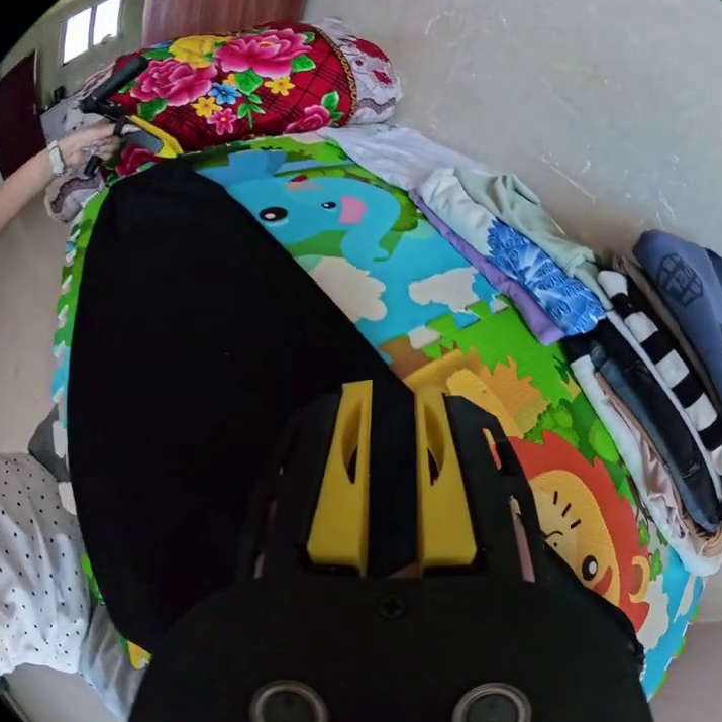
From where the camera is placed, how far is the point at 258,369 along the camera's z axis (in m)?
0.359

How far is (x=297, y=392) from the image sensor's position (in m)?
0.346

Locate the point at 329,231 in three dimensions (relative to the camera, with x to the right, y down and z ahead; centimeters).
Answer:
(-6.9, -26.8, 56.3)

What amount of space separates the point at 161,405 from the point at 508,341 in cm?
56.6

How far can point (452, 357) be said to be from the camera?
44.4 centimetres

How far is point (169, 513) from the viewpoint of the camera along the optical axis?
9.77 inches

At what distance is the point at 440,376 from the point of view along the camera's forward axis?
422 millimetres

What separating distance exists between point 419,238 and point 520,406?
1.363 feet

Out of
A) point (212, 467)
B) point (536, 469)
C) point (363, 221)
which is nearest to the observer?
point (212, 467)

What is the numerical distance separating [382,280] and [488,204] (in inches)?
11.11

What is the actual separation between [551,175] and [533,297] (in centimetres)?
58.6

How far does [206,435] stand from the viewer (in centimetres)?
30.6

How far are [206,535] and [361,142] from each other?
109.1 cm

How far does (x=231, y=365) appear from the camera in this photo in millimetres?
357

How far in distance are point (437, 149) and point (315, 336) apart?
92.7 centimetres

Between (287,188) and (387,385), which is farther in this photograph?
(287,188)

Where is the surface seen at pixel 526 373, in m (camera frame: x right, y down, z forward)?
(0.295, 0.018, 0.453)

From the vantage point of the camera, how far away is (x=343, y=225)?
58.1 cm

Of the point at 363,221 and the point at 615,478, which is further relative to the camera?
the point at 363,221

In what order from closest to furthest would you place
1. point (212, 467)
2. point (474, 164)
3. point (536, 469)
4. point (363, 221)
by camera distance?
point (212, 467)
point (536, 469)
point (363, 221)
point (474, 164)

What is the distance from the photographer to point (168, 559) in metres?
0.220

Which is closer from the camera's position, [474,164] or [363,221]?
[363,221]

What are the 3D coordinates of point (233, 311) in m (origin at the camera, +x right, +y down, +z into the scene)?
(-0.188, -0.074, 0.398)
